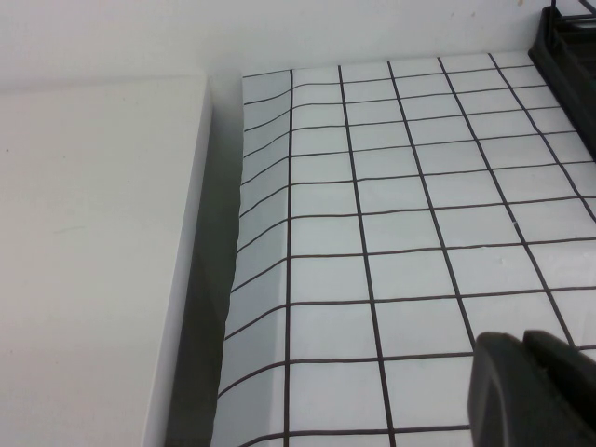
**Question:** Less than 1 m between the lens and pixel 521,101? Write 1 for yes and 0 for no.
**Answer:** 1

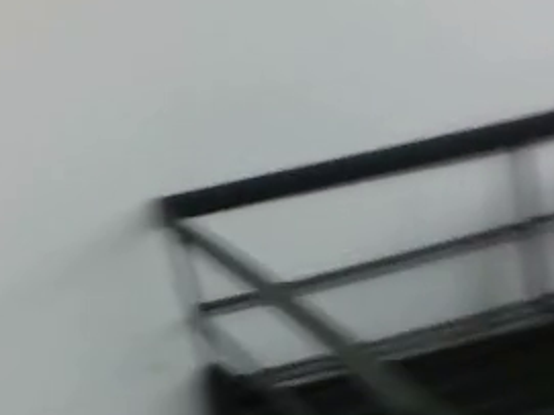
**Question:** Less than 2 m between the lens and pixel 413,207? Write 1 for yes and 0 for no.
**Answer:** 1

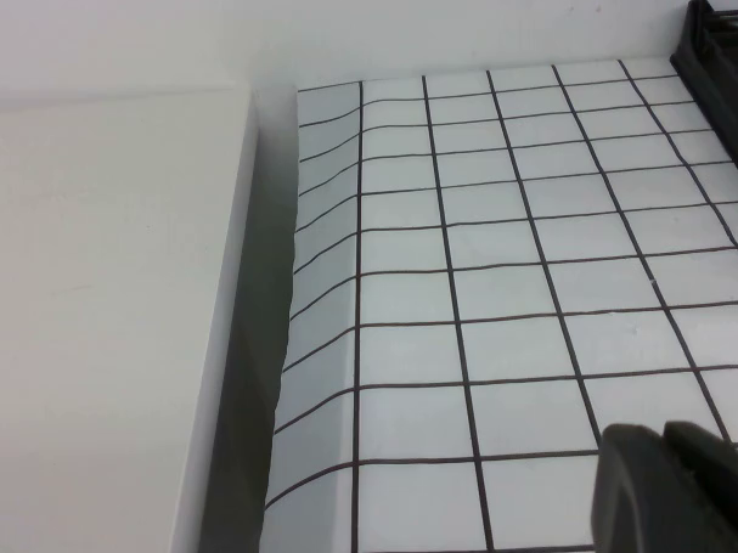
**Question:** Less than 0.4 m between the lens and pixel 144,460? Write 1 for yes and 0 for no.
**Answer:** 1

